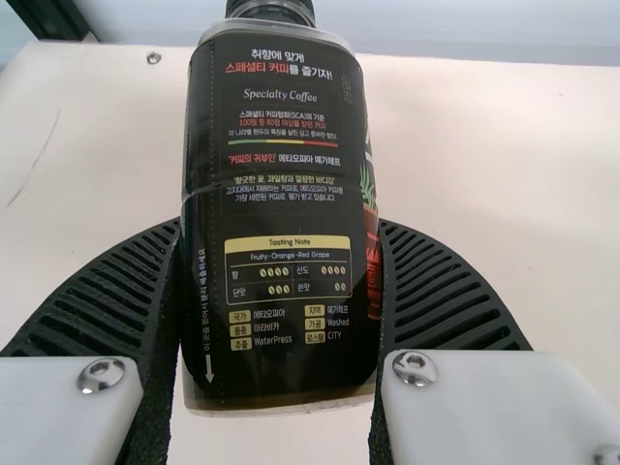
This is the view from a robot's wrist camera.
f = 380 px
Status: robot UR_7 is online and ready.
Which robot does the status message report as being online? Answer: UR_7
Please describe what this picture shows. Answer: A gripper with black ribbed fingers and white mounts is positioned around a dark-labelled coffee bottle with Korean and English text, above a pale surface.
How far apart, point to point, are the coffee bottle at (282, 193) and the point at (541, 142) in centimetres? Answer: Looks like 23.1 cm.
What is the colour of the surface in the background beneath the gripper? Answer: Cream or off-white
From the camera's point of view, is the point at (541, 142) or the point at (205, 188) farther away? Answer: I'd go with the point at (541, 142).
From the camera's point of view, which is nearer: the coffee bottle at (282, 193) or the point at (519, 238)? Answer: It looks like the coffee bottle at (282, 193) is nearer.
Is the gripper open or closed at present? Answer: The gripper is closed around an object, with its fingers held apart by it.
Estimate how far from the lens the point at (502, 139) is. Answer in centimetres. Answer: About 25.8 cm.
